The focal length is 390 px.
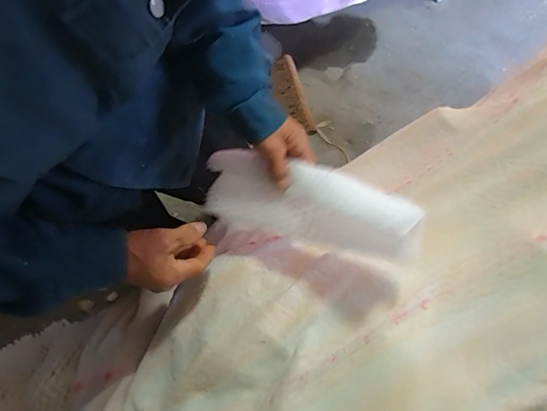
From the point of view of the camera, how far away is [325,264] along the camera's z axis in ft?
1.812

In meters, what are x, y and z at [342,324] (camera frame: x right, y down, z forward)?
(0.089, 0.152, 0.489)

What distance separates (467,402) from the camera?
403 mm

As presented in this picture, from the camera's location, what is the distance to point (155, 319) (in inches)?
24.73

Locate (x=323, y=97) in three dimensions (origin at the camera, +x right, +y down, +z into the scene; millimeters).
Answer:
(191, -412, 1461)

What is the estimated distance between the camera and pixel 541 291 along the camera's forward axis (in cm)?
45.8

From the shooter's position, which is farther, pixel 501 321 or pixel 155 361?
pixel 155 361

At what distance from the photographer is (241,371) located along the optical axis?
492 millimetres

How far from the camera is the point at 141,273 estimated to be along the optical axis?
44.8 cm

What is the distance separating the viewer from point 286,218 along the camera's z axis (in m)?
0.513

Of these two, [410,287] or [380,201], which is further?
[410,287]

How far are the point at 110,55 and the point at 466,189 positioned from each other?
53.5 centimetres

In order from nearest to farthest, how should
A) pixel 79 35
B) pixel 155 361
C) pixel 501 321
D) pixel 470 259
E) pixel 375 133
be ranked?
1. pixel 79 35
2. pixel 501 321
3. pixel 470 259
4. pixel 155 361
5. pixel 375 133

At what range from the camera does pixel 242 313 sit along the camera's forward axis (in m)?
0.524

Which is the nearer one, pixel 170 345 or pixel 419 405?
pixel 419 405

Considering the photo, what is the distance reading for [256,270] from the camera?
0.560m

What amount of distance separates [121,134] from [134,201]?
0.496 feet

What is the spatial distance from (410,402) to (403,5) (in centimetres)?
160.0

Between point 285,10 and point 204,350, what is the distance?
968 millimetres

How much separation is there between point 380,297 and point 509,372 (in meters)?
0.168

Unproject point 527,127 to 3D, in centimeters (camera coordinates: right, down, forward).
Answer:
(40.4, -12.3, 58.1)

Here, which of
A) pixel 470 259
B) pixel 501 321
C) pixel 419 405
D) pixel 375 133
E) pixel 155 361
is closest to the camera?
pixel 419 405

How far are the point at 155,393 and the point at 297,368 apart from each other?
218 millimetres
